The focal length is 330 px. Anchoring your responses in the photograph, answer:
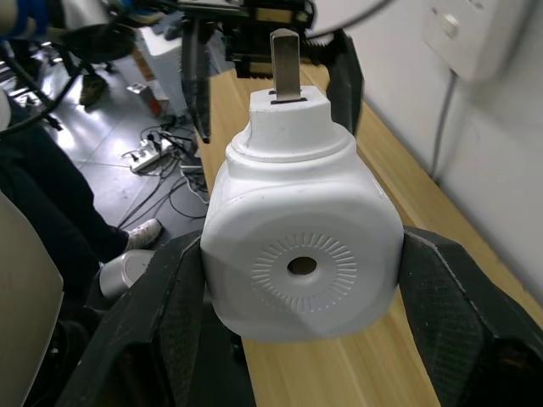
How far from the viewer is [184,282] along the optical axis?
75 mm

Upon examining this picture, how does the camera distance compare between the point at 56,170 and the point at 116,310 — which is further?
the point at 56,170

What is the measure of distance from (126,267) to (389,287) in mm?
413

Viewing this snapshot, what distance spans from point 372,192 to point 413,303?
32 mm

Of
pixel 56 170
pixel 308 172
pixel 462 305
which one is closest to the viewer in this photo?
pixel 462 305

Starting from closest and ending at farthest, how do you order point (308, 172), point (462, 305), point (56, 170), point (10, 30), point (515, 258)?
1. point (462, 305)
2. point (308, 172)
3. point (10, 30)
4. point (515, 258)
5. point (56, 170)

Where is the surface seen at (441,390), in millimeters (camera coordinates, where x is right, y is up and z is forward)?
(37, -40, 70)

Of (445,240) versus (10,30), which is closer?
(445,240)

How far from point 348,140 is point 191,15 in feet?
0.446

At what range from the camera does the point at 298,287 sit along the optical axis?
9.5 cm

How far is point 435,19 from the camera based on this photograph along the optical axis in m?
0.285

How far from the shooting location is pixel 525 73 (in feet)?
0.839

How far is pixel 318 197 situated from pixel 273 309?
0.038 meters

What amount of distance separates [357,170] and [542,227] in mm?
305

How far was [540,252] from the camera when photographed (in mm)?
310

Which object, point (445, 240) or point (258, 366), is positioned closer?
point (445, 240)

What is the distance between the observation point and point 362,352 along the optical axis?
325mm

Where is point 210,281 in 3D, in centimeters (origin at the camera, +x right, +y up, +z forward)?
(-1.7, -2.2, 9.2)

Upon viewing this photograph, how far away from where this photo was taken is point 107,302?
0.424 metres

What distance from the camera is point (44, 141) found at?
0.854 m

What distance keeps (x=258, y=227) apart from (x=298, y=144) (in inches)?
0.93

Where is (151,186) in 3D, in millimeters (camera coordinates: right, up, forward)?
(-527, 71, 1445)

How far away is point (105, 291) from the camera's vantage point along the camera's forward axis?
1.395 feet
